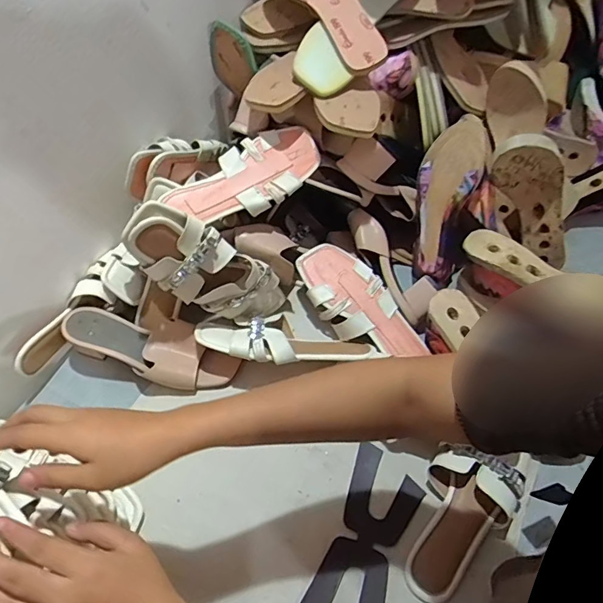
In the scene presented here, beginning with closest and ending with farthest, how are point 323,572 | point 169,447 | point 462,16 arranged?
point 169,447
point 323,572
point 462,16

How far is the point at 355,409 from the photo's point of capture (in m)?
0.38

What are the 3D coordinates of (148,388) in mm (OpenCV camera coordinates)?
(-211, 120, 637)

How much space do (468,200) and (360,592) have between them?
1.701 ft

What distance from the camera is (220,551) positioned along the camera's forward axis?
53.7 centimetres

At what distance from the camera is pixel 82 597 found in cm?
32.0

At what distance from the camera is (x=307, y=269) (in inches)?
25.80

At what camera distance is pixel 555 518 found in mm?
536

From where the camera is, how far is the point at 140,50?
57.0cm

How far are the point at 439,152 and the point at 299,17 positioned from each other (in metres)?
0.29

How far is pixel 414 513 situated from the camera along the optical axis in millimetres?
547

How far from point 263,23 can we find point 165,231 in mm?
373

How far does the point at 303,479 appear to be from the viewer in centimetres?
57.1

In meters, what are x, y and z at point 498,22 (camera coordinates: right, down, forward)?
(0.305, -0.430, 0.715)

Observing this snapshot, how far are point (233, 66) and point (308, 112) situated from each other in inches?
5.66

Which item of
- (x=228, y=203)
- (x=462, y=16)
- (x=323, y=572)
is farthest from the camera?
(x=462, y=16)

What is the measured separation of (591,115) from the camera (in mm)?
801

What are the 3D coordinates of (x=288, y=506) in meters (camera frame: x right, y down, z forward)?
(-0.016, 0.247, 0.558)

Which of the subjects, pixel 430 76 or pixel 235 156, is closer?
pixel 235 156

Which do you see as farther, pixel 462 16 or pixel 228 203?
pixel 462 16

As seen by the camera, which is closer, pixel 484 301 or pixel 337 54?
pixel 337 54

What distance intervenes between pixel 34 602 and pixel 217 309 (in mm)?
380

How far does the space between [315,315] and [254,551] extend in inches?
12.50
